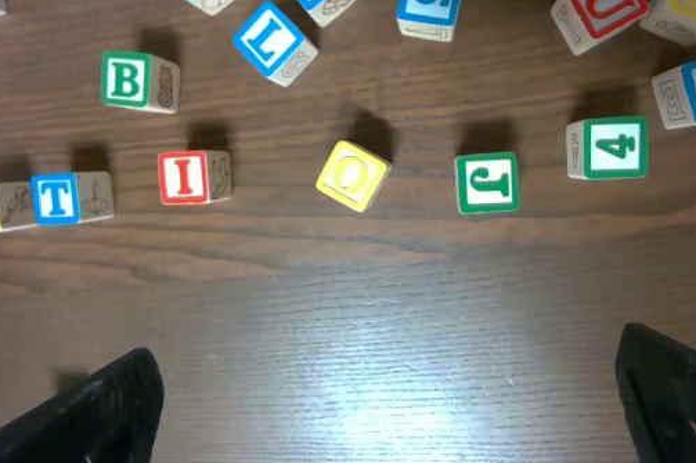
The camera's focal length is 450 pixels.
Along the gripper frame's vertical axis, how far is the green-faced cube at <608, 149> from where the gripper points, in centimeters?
0.7 up
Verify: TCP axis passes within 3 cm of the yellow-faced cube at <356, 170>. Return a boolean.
True
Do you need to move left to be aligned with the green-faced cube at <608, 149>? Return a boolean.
False
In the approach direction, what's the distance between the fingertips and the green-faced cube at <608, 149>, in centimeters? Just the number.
14.3
